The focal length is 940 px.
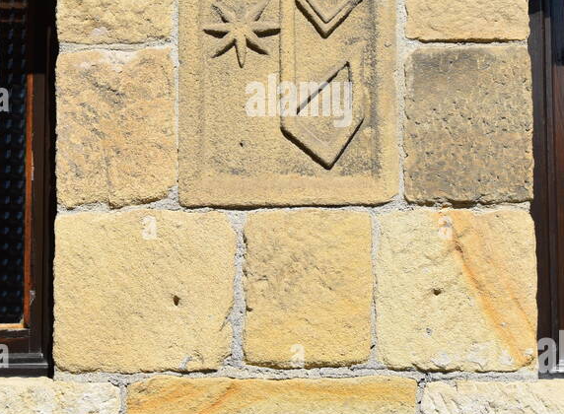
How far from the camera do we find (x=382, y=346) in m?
2.31

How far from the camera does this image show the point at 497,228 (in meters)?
2.31

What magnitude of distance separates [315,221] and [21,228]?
814 mm

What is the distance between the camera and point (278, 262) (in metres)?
2.32

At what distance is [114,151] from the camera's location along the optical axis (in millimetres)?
2342

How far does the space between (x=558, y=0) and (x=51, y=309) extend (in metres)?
1.59

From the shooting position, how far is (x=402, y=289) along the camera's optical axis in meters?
2.31

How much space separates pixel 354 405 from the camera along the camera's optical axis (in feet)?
7.55

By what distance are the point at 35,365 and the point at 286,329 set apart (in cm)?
69

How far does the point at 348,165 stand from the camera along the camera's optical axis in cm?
233

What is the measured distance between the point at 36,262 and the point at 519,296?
49.3 inches

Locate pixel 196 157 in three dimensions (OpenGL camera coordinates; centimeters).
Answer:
(-21, 12, -234)

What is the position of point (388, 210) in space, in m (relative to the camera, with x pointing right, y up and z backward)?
(0.27, -0.01, -2.33)

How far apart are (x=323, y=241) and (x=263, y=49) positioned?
1.64ft

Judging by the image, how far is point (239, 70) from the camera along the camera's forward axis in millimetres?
2348

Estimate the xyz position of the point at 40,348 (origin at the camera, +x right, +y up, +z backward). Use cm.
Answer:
(-63, -37, -251)

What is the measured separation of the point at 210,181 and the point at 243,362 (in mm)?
449

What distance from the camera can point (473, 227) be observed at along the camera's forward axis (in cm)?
231
